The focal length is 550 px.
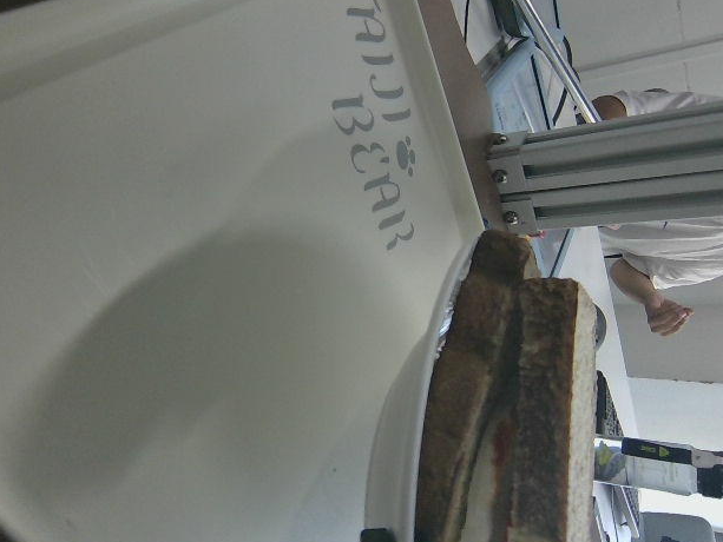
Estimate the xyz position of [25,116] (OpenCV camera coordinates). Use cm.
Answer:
(-8.2, -3.8, 13.3)

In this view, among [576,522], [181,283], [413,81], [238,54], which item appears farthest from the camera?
[413,81]

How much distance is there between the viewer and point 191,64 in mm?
177

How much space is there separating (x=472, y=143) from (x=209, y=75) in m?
0.214

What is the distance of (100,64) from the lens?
15.0 centimetres

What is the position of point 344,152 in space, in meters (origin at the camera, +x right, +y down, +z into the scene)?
(-0.007, -0.053, 0.245)

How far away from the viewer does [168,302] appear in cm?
16.4

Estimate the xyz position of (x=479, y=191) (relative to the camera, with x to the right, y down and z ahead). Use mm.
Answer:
(77, -52, 360)

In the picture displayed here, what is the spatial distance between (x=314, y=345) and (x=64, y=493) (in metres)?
0.105

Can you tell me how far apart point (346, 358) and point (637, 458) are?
2.361 feet

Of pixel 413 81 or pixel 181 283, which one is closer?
pixel 181 283

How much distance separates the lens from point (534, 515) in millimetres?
123

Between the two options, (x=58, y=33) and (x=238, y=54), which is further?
(x=238, y=54)

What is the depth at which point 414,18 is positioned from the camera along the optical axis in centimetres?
28.3

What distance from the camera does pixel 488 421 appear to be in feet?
0.469

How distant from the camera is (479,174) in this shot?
36.2 cm

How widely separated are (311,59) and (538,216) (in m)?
0.222

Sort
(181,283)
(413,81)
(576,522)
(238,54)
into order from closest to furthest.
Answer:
(576,522)
(181,283)
(238,54)
(413,81)

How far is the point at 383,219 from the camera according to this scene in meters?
0.268

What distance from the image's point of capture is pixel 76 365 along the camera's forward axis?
140 mm

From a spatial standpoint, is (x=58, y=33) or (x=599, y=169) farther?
(x=599, y=169)

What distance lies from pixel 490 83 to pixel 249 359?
0.523 m

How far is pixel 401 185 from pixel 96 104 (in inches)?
6.48
